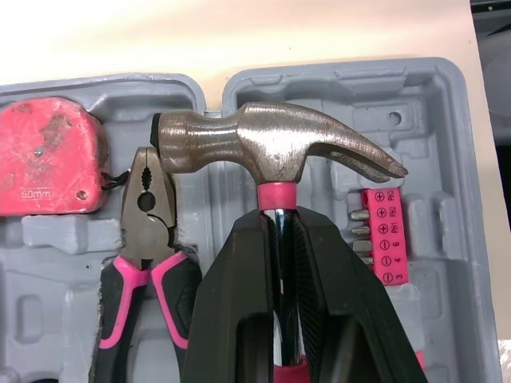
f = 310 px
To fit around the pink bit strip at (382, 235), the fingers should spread 1.6 centimetres.
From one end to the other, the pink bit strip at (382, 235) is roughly 4.6 centimetres.
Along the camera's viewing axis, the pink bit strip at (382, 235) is 14.9 centimetres out.
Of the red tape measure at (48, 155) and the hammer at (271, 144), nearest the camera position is the hammer.
